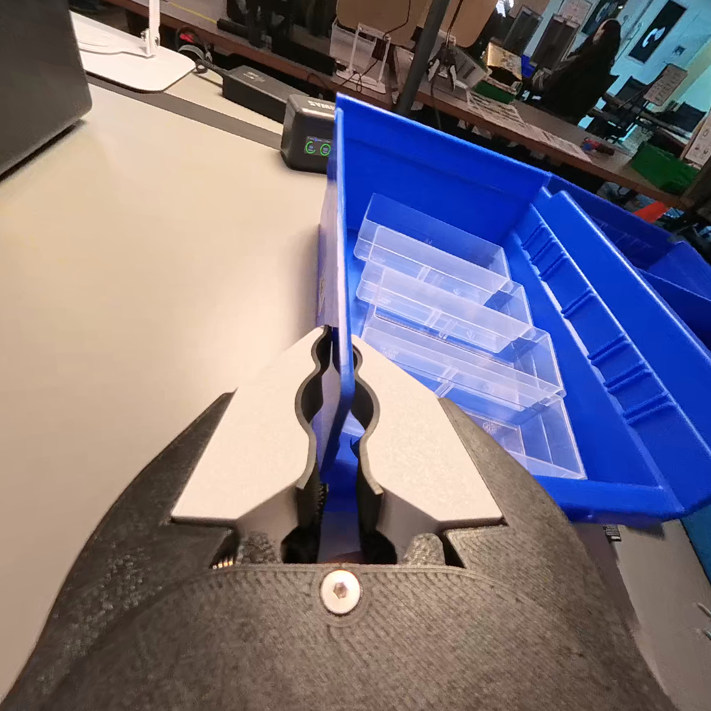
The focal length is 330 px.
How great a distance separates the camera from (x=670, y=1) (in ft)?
17.538

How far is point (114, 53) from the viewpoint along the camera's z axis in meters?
0.413

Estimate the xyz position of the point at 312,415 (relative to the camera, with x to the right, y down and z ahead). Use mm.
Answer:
(-14, 20, 107)

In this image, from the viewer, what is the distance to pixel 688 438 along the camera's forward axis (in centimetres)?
18.5

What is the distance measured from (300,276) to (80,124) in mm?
264

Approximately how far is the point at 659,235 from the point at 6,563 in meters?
0.811

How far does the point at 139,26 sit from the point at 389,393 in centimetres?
198.4

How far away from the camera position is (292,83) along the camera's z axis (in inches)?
55.82

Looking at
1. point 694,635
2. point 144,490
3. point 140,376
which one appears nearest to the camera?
point 144,490

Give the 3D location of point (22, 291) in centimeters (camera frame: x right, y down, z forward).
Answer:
(-19.9, -3.8, 18.9)

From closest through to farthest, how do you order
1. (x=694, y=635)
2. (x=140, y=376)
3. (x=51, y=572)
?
(x=51, y=572) → (x=140, y=376) → (x=694, y=635)

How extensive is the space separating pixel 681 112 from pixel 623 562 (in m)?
7.363

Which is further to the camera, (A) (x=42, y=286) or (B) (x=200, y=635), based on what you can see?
(A) (x=42, y=286)

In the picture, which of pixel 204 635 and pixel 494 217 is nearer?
pixel 204 635

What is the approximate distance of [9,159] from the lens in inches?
9.06

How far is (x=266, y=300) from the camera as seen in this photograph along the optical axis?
250 millimetres

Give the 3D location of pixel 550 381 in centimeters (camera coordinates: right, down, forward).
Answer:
(13.9, 1.9, 24.5)

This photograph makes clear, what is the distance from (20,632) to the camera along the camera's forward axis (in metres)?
0.111

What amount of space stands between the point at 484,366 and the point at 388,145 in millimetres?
212

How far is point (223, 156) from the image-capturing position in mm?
358

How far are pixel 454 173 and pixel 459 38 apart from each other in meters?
1.950

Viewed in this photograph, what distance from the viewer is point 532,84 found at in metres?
3.076
